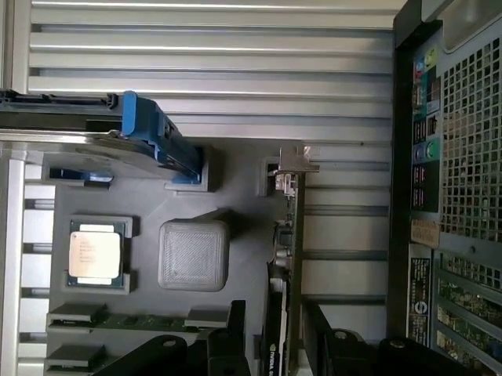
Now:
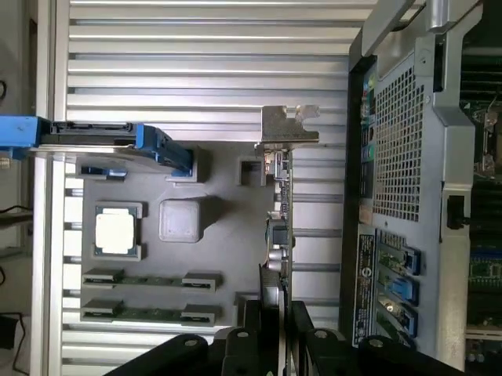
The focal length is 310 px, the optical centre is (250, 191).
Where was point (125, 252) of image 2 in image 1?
[109, 283]
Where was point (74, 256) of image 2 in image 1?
[36, 288]
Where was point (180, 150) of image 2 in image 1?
[188, 146]
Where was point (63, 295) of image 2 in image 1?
[20, 340]
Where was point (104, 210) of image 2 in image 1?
[82, 226]
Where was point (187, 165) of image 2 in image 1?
[194, 168]
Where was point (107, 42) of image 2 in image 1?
[82, 10]
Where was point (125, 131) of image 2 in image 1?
[106, 109]
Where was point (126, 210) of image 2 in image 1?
[111, 226]
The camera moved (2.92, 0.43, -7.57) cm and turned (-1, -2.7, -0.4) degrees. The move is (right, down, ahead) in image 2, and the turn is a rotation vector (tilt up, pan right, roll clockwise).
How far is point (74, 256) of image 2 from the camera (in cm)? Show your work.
Match in image 1: (36, 288)
Lens distortion: small
Corrected for the turn = (36, 288) rotated by (1, 2.7, 0.4) degrees = (57, 278)
Shift in y = 278 − 256 = 22 px
Pixels from centre = 278 − 191 = 87 px
Depth = (focal length × move down − pixels from centre × move ahead) ÷ shift = (310 × 0.43 − 87 × (-7.57)) ÷ 22 = (133.3 − (-658.59)) ÷ 22 = 791.89 ÷ 22 = 36.0 cm
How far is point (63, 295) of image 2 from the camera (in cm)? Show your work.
Match in image 1: (20, 340)
Lens distortion: small
Corrected for the turn = (20, 340) rotated by (1, 2.7, 0.4) degrees = (43, 327)
Shift in y = 327 − 295 = 32 px
Pixels from centre = 327 − 191 = 136 px
Depth = (focal length × move down − pixels from centre × move ahead) ÷ shift = (310 × 0.43 − 136 × (-7.57)) ÷ 32 = (133.3 − (-1029.52)) ÷ 32 = 1162.82 ÷ 32 = 36.3 cm
